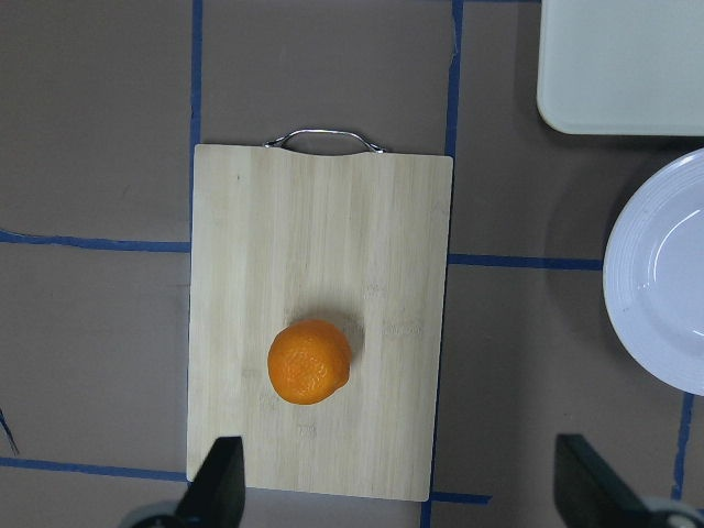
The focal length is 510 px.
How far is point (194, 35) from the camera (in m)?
0.479
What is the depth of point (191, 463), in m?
0.511
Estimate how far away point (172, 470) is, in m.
0.521
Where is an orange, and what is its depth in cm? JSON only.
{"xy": [310, 360], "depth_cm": 42.0}
